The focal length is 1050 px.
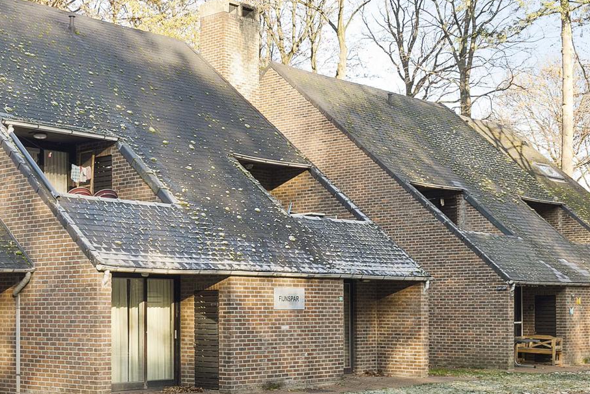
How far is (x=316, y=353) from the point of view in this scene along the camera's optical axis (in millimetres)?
20295

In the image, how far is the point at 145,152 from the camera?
2024 cm

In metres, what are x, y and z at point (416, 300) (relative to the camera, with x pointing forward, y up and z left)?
(23.21, -2.24, -2.63)

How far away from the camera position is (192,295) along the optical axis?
1958 cm

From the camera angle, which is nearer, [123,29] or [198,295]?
[198,295]

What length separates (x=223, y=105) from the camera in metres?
25.2

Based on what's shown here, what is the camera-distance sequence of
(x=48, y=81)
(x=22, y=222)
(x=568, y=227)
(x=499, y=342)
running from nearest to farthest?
(x=22, y=222), (x=48, y=81), (x=499, y=342), (x=568, y=227)

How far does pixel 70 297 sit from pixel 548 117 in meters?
41.5

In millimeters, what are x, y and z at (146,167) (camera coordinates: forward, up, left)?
(19640, 557, 2785)

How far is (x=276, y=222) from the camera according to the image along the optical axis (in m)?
20.8

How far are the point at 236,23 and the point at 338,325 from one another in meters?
10.5

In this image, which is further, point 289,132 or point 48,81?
point 289,132

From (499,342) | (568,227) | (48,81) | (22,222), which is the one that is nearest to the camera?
(22,222)

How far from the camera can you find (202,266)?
17715 mm

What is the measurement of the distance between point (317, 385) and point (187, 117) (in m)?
6.73

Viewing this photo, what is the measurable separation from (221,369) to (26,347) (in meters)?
3.48

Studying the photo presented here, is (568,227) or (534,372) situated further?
(568,227)

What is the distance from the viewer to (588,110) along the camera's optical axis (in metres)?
50.4

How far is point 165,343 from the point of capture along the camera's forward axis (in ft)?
64.0

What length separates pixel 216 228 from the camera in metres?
19.0

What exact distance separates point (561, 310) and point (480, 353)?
147 inches

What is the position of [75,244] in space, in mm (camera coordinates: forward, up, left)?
(16533, -762, 3480)

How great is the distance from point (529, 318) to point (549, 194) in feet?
19.0
